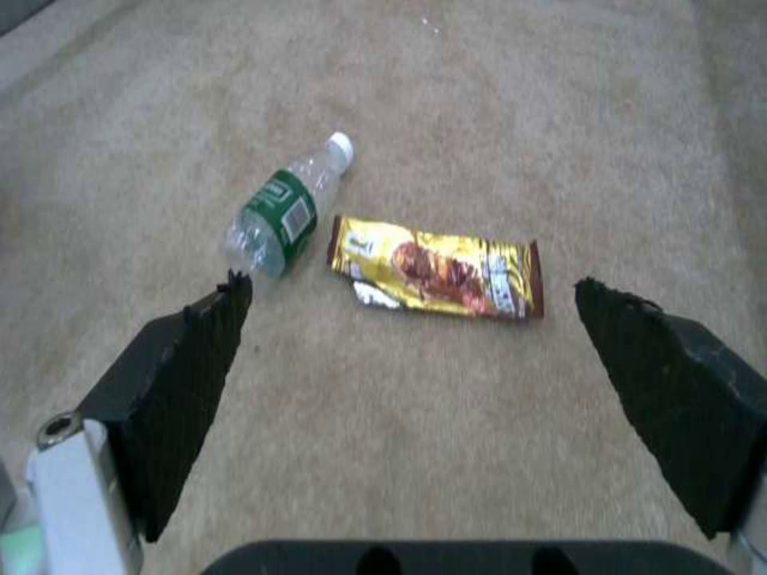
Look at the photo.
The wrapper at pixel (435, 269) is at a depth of 38 centimeters.
